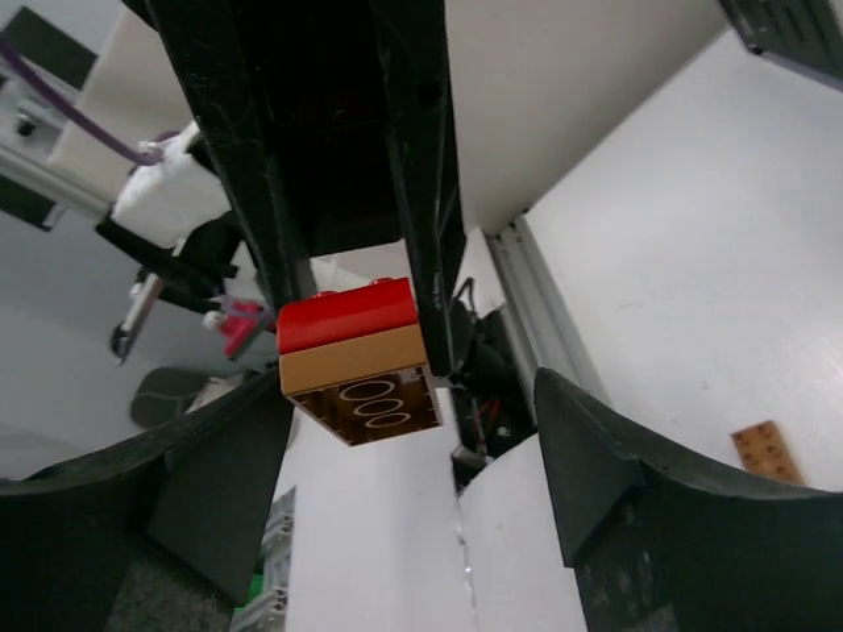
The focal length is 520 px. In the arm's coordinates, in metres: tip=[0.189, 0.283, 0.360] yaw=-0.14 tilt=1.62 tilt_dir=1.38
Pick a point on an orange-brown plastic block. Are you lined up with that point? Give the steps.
Orange-brown plastic block: pixel (360, 382)
Spot straight below the gripper: (819, 613)
Gap right in the picture ~ 0.012 m (measured parallel to the ground, though from here the point appears left of the landing spot)
Gap up in the picture ~ -0.021 m (measured parallel to the ground, though from here the point appears above the landing spot)
Picture right, in the arm's axes = (cos(yaw), sin(yaw)) = (cos(-0.14), sin(-0.14)) = (0.990, -0.140)
Picture up, in the arm's axes = (-sin(yaw), cos(yaw)) = (0.140, 0.990)
Move = gap right * picture right + gap up * picture up = 0.012 * (0.990, -0.140) + (-0.021) * (0.140, 0.990) = (0.009, -0.022) m
Goal = tip + move = (0.189, 0.283) + (0.009, -0.022) = (0.198, 0.261) m
Distance to move = sqrt(0.009**2 + (-0.022)**2) = 0.024 m
Lined up (within 0.02 m)? 0.024 >= 0.02, so no
